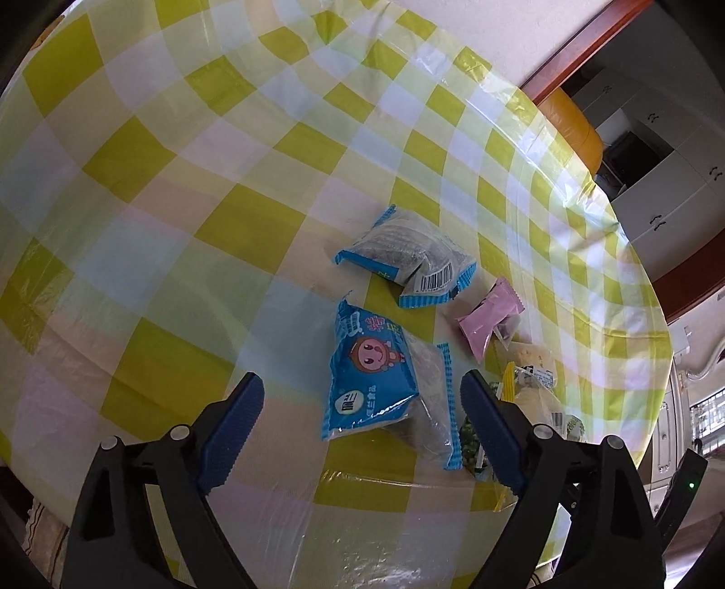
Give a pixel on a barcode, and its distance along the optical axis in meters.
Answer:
[436, 278], 0.167 meters

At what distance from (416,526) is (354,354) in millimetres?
116

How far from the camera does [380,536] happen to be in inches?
4.47

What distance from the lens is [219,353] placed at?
0.399 feet

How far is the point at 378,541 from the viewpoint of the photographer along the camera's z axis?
0.11 metres

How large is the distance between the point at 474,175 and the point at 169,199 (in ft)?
1.16

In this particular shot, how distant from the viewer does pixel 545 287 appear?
0.33m

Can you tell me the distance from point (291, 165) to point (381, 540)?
26.4 cm

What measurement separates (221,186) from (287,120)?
0.361 feet

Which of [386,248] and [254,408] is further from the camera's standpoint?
[386,248]

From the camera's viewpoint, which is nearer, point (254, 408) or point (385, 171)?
point (254, 408)

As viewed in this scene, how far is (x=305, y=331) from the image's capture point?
0.15 meters

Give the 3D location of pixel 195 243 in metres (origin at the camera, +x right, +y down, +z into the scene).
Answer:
(-0.096, -0.034, 0.137)

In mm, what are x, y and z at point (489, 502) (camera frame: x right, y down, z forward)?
(93, 148, 152)

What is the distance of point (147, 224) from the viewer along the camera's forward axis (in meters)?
0.12

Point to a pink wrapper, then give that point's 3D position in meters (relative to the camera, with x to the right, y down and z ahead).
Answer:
(490, 317), at (0.096, 0.012, 0.197)

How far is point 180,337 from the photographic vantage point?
0.376ft

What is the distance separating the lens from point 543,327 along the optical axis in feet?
0.93

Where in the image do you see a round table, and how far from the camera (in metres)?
(190, 150), 0.154 metres
